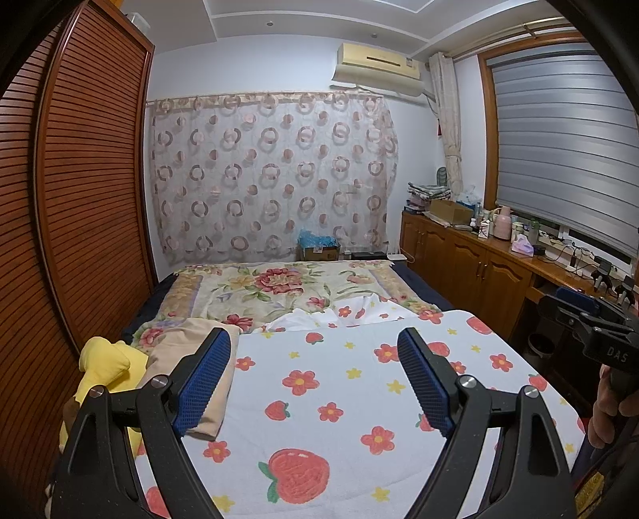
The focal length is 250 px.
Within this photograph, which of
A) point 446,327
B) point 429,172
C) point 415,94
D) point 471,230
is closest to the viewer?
point 446,327

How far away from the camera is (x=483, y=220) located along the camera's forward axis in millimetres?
1368

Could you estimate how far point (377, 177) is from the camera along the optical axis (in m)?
2.03

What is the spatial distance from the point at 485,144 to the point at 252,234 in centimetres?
213.2

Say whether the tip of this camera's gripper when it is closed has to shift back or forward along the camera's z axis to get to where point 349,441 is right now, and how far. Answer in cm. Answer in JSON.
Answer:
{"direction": "forward", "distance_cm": 11.6}

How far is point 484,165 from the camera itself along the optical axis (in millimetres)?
1523

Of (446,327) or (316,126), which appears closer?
(446,327)

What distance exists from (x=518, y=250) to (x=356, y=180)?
56.11 inches

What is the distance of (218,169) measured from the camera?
1805 mm

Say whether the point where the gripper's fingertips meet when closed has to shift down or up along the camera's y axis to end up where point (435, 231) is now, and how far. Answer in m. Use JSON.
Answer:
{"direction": "up", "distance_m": 0.331}

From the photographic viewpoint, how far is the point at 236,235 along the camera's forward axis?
2035mm

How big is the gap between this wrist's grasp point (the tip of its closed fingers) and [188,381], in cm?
7.2

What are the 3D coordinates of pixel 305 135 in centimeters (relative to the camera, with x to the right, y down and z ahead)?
(-5.9, -111.0, 183.3)

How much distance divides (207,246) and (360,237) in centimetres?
136.7

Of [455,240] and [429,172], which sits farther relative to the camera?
[429,172]

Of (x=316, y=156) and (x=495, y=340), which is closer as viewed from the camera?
(x=495, y=340)

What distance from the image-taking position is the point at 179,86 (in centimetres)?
144.8

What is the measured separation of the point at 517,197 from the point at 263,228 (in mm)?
2089

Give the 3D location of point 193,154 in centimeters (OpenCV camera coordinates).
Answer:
(-98.7, -94.4, 170.8)

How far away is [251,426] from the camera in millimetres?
264

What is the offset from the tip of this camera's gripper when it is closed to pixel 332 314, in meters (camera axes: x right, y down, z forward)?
(0.074, 0.136, 0.786)

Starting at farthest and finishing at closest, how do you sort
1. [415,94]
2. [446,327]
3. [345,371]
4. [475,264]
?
[415,94]
[475,264]
[446,327]
[345,371]

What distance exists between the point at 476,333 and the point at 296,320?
511mm

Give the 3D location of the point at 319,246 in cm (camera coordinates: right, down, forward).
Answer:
(5.5, -18.1, 199.9)

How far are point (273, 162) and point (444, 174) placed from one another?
1.57 m

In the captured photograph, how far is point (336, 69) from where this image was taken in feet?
4.93

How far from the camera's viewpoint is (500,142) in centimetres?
133.2
